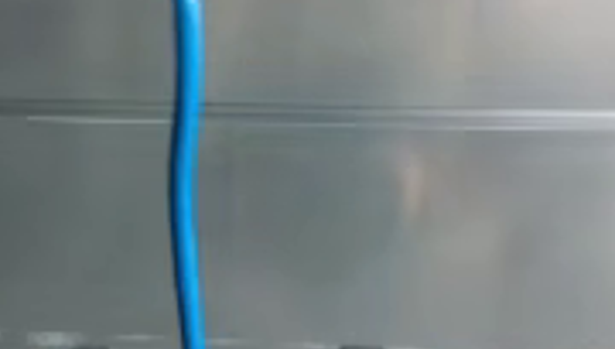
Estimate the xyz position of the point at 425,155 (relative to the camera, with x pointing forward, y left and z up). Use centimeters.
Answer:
(21.5, -2.4, 0.4)

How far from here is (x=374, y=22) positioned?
0.687ft

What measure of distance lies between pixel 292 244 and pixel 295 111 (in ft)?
0.094

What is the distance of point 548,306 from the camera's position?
22.1 cm

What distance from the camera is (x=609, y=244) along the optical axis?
8.55 inches

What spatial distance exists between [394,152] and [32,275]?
0.276 feet

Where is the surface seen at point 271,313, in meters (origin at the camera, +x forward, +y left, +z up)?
(0.224, 0.008, -0.030)

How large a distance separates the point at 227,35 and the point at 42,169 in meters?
0.049

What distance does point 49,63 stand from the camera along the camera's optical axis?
214 mm

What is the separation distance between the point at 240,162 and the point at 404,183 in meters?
0.034

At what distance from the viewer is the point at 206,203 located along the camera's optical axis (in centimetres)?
21.9

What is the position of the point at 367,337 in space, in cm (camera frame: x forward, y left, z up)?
(22.4, -1.3, -3.5)

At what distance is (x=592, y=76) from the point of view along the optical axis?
0.210 metres

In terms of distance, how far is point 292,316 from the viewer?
0.735 ft

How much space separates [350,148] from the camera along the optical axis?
215 mm

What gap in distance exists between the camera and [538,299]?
0.221 meters

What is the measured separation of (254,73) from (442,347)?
0.234 ft

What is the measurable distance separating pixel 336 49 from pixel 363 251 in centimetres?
4.3
